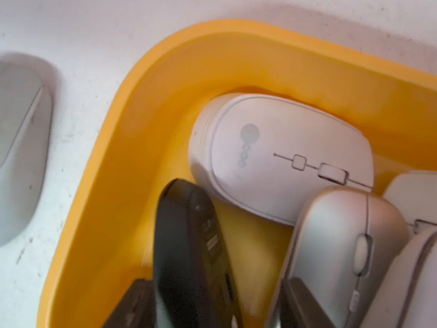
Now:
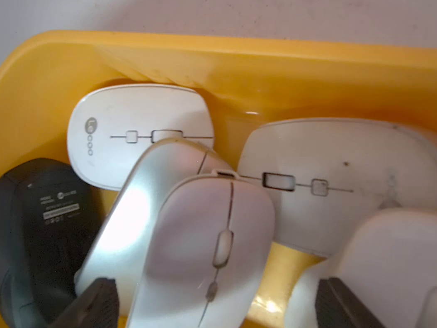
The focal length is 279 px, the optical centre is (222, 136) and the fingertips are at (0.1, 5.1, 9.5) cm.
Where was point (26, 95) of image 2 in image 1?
[161, 81]
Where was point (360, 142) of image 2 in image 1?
out of view
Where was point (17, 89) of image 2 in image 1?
[159, 73]
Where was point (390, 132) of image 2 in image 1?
out of view
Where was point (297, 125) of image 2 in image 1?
out of view
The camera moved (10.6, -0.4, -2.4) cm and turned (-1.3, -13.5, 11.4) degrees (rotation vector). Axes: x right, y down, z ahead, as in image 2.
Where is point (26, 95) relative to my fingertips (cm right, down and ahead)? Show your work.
Match in image 1: (161, 81)
Lens distortion: small
Corrected for the turn = (161, 81) rotated by (1.3, 13.5, -11.4) degrees = (217, 82)
Parallax in x = 217 − 26 = 191 px
Pixels from centre = 217 − 222 = -5 px
Depth = (focal length × move right − pixels from centre × move ahead) / parallax = (279 × 10.6 − (-5) × (-2.4)) / 191 = (2957.4 − 12) / 191 = 2945.4 / 191 = 15.4 cm
Right of the camera ≈ -10.8 cm
Down from the camera ≈ -2.1 cm
From the fingertips = (right, down, depth) − fingertips = (-10.8, -2.1, 15.4) − (0.1, 5.1, 9.5) = (-10.9, -7.2, 5.9) cm
Would closing now pinch that exact spot? no
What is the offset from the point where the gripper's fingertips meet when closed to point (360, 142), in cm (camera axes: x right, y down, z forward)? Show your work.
Match in image 1: out of view, so can't triangulate
Depth by eye ≈ 12.1 cm
Right of the camera = (x − centre x) × depth / focal length = (360 − 222) × 12.1 / 279 = 6.0 cm
Down from the camera = (y − centre y) × depth / focal length = (142 − 136) × 12.1 / 279 = 0.3 cm
From the fingertips = (right, down, depth) − fingertips = (6.0, 0.3, 12.1) − (0.1, 5.1, 9.5) = (5.9, -4.8, 2.6) cm
Would closing now pinch that exact spot? no
